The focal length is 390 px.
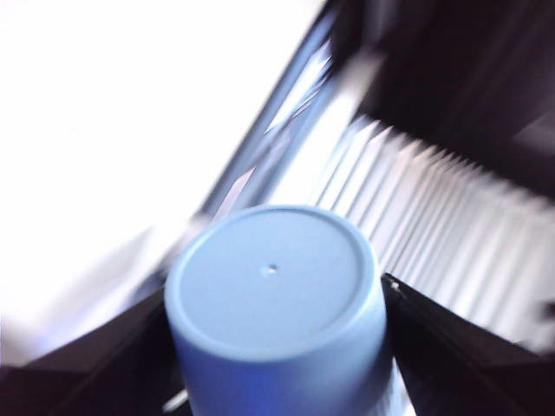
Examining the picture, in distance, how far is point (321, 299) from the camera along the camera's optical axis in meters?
0.094

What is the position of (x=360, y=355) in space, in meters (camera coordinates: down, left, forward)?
(0.034, -0.018, 0.092)

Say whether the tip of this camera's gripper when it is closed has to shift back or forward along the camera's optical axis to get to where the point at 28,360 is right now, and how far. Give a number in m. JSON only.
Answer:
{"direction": "forward", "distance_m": 0.771}

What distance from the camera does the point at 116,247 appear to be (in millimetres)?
1128

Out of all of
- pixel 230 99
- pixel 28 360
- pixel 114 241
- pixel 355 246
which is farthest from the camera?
pixel 230 99

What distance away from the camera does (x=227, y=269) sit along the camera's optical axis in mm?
104

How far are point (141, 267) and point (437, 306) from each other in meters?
1.345

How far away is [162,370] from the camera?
4.34 inches

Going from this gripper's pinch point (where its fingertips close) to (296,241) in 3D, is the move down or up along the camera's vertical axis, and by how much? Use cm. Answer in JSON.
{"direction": "up", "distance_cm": 1.8}

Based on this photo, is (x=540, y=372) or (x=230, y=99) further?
(x=230, y=99)

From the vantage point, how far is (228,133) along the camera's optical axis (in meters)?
1.348

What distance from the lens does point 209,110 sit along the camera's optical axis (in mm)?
1169

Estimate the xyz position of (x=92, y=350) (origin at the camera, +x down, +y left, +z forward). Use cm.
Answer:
(3.0, 4.1, 8.4)

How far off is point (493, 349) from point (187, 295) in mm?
71

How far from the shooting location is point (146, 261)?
134.1cm

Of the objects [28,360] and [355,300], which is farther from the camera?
[28,360]

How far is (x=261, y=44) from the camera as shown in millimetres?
1265

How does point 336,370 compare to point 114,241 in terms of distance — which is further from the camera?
point 114,241

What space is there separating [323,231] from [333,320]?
2.8 cm

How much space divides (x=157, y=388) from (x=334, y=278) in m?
0.057

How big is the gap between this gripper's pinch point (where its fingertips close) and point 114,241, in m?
1.084

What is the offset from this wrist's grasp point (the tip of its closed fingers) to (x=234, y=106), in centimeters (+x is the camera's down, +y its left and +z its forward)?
(-36.5, 16.2, 116.2)

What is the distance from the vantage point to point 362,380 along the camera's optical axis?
0.094 meters

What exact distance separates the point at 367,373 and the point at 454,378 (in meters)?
0.019

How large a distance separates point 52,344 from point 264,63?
1088mm

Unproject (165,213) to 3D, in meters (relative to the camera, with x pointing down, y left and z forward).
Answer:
(0.016, 0.379, 1.259)

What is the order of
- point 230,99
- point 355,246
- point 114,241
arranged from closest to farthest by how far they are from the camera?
point 355,246 < point 114,241 < point 230,99
